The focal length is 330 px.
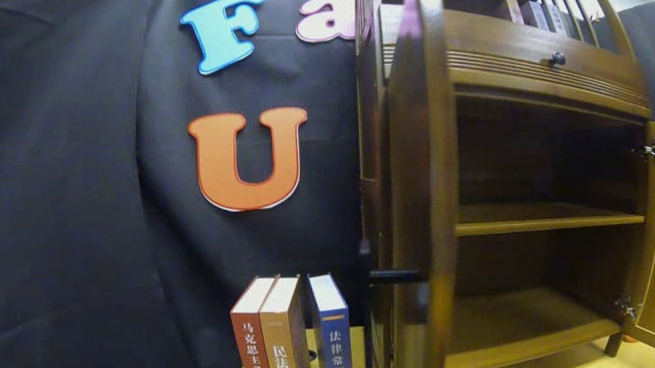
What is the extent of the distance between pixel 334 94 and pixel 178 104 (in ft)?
1.404

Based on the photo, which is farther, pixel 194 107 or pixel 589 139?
pixel 194 107

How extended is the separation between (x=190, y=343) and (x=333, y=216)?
2.033ft

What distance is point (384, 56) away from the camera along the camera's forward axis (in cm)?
38.8

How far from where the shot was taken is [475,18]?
0.394 metres

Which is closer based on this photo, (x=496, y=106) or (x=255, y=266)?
(x=496, y=106)

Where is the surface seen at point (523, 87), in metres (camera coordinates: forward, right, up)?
(0.387, 0.270, 0.172)

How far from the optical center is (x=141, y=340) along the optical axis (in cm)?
62.4

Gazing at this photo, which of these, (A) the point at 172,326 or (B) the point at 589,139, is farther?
(A) the point at 172,326

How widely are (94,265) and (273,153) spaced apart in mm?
536

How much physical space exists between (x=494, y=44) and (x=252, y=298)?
542 millimetres

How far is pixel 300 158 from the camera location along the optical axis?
836 mm

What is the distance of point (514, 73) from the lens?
15.31 inches

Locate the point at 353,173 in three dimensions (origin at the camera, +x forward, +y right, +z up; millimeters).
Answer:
(837, 66, 30)

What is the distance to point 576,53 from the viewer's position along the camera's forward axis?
39.2 cm

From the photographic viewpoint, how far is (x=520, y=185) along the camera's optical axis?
0.728 metres

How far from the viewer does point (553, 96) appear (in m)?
0.391

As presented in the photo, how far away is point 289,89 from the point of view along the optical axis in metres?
0.841

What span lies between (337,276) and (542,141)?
27.61 inches

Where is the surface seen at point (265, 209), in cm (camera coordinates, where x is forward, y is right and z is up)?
(83.3, -16.3, -7.1)

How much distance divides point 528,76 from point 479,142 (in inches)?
13.97
